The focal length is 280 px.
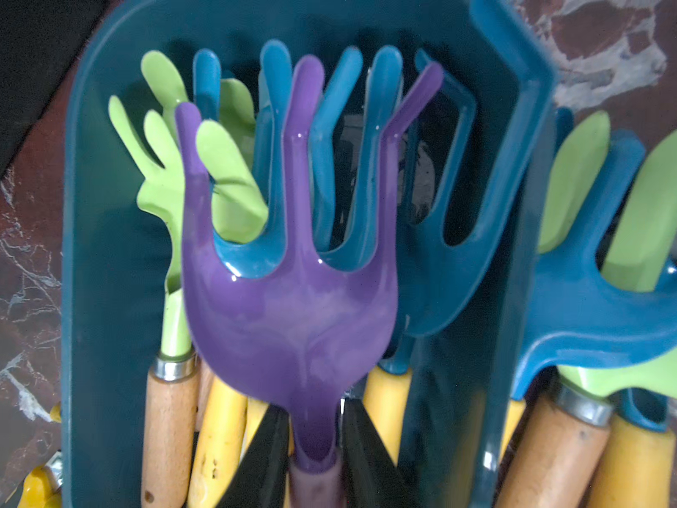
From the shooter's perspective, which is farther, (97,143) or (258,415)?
(258,415)

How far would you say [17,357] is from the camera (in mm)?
210

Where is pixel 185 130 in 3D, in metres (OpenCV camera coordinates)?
(-0.050, -0.038, 0.089)

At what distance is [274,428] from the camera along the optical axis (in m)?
0.077

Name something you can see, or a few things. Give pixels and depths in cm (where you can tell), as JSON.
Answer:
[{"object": "storage box", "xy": [108, 263], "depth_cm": 11.9}, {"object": "blue rake", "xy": [279, 153], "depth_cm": 9.5}, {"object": "green rake", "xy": [177, 176]}, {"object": "purple hand rake", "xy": [292, 308]}]

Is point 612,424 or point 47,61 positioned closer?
point 612,424

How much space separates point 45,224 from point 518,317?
290mm

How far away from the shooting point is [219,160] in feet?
0.299

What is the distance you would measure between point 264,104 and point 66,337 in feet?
0.396

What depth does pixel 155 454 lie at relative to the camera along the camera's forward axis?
5.22 inches

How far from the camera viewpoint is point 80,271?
0.359 feet

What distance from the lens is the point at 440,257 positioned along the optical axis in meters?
0.099

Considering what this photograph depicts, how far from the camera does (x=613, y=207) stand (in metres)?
0.112

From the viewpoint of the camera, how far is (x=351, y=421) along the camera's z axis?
0.082 m

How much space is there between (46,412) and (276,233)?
27.0 centimetres

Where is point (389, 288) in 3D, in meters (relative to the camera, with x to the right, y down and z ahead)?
(0.018, 0.011, 0.103)

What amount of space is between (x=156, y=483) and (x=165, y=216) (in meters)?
0.123

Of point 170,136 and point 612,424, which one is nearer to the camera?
point 170,136
